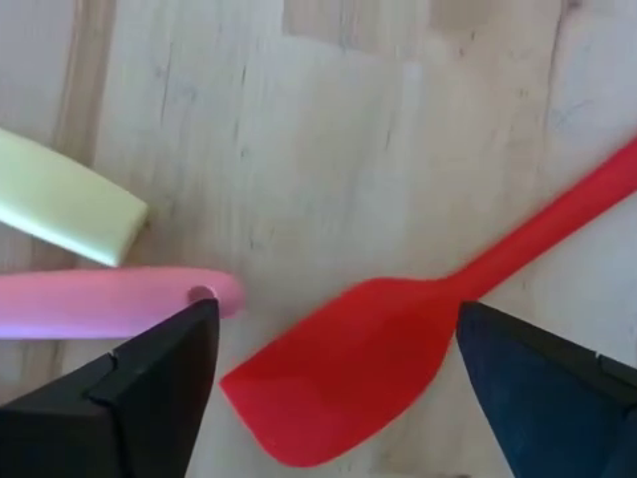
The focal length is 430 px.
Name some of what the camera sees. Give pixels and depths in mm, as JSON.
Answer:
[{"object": "pale yellow handle", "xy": [8, 179], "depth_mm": 93}]

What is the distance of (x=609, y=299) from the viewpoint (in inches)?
5.70

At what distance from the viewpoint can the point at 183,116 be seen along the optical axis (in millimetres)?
114

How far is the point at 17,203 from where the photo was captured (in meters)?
0.09

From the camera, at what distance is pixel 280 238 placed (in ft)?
0.39

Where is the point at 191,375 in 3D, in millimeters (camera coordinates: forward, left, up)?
(86, 26, -28)

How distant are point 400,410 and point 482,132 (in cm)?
8.8

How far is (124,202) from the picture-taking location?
0.10 metres

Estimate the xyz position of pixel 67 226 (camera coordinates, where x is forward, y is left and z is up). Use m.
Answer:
(0.097, 0.059, 0.003)

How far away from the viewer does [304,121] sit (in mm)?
121

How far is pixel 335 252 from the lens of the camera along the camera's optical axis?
123mm

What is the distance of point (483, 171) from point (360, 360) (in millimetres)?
69

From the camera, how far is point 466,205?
5.23 inches

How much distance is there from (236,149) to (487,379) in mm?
84

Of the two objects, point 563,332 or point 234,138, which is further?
point 563,332

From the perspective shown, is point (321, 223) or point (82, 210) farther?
point (321, 223)
